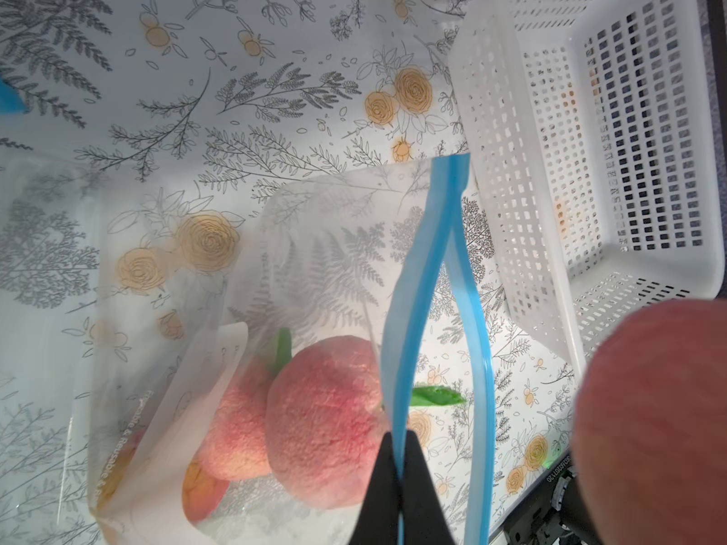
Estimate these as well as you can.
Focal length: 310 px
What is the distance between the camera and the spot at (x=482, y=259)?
313 mm.

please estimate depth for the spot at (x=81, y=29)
It's about 204 mm away.

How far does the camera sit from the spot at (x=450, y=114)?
About 293 mm from the camera.

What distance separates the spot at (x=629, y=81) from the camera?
The spot at (x=629, y=81) sits about 311 mm away.

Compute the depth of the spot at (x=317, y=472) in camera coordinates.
It's about 149 mm away.

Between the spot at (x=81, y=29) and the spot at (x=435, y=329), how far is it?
The distance is about 320 mm.

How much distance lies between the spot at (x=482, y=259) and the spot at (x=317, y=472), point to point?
Approximately 243 mm.

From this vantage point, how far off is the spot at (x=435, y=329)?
Approximately 296 mm.

